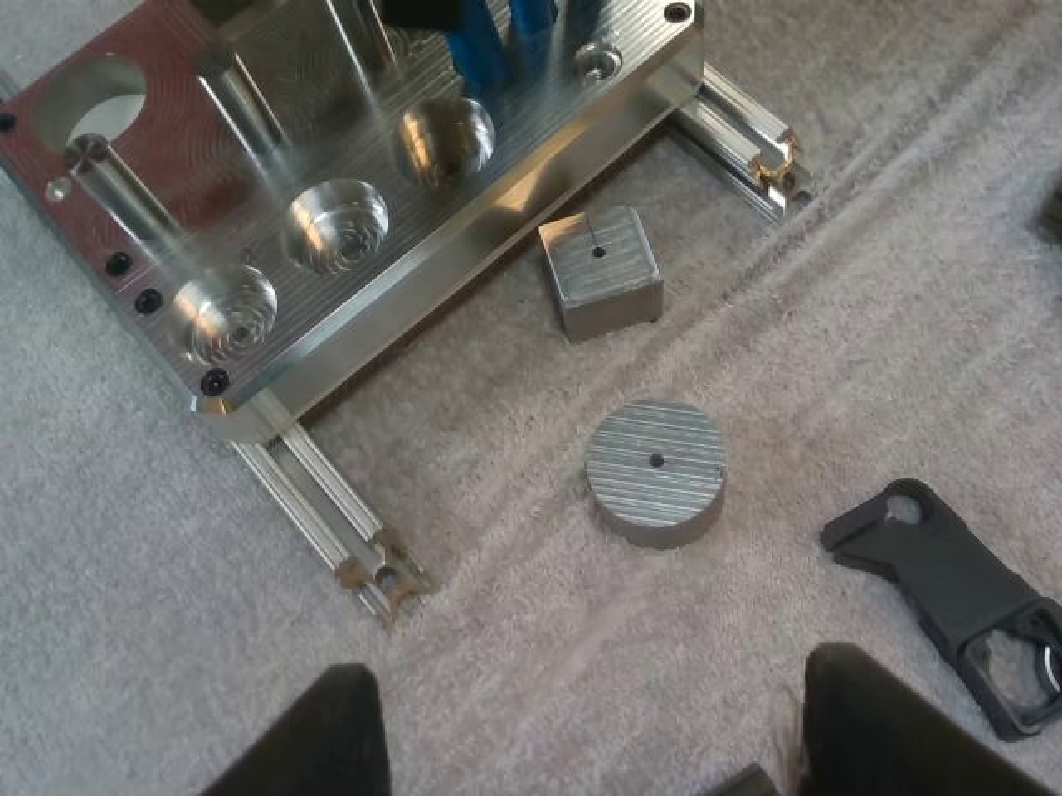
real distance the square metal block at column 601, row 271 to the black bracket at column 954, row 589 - 169mm
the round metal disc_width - 49mm
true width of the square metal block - 41mm
